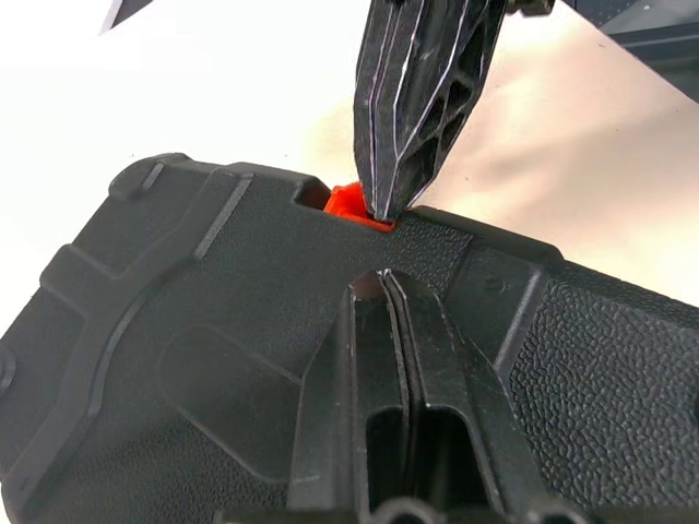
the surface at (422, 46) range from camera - 10 centimeters
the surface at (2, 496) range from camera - 13 centimeters
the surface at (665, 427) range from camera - 8 centimeters
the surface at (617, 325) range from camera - 9 centimeters
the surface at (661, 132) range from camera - 15 centimeters
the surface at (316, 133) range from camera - 22 centimeters
